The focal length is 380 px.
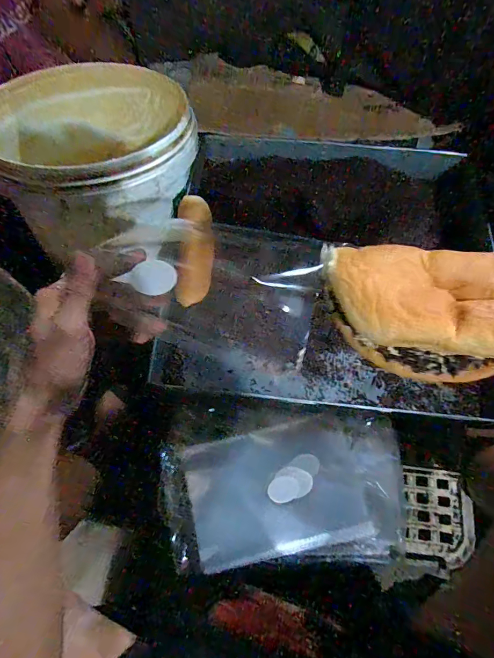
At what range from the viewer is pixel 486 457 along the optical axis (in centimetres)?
48.6

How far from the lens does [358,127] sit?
664 millimetres

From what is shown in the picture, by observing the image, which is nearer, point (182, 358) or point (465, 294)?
point (465, 294)

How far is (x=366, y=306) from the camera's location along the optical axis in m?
0.215

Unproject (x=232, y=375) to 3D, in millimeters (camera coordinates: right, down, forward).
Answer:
(-20, 67, 547)

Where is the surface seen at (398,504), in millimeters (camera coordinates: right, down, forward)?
(185, 215, 467)

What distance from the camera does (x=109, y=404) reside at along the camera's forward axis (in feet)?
1.502

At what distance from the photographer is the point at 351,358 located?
0.554 m

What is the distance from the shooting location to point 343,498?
1.593ft

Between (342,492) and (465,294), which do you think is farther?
(342,492)

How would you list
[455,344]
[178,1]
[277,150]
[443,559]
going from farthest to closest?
[277,150], [178,1], [443,559], [455,344]

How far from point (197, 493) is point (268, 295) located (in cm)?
29.7

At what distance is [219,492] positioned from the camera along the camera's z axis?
49.3 centimetres

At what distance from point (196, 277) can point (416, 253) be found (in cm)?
36.6

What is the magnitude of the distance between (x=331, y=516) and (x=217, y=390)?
21.7cm

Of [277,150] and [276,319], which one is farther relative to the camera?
[277,150]

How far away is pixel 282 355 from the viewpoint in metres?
0.569

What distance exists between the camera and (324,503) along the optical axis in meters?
0.488

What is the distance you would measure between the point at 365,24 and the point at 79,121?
1.763 feet

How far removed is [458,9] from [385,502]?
67.0 centimetres

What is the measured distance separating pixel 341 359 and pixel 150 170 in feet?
1.229

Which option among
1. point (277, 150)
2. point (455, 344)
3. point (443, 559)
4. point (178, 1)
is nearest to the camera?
point (455, 344)

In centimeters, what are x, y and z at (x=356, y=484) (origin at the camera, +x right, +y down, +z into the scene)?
(14.0, 19.8, 48.6)
